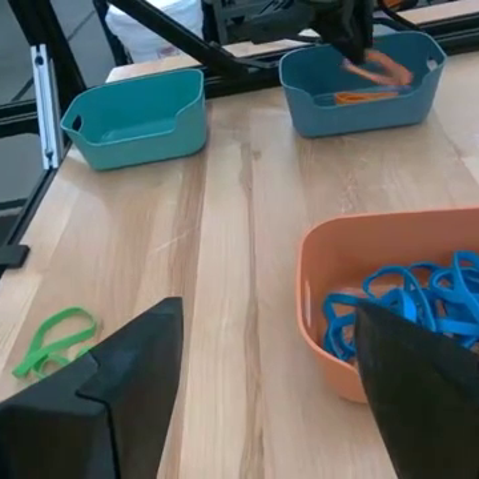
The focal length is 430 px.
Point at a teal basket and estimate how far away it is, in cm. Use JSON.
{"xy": [133, 121], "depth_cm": 52.7}
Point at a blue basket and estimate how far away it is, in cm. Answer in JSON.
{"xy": [314, 75], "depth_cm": 48.0}
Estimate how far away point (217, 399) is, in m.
0.259
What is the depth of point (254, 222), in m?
0.370
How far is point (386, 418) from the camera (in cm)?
9.0
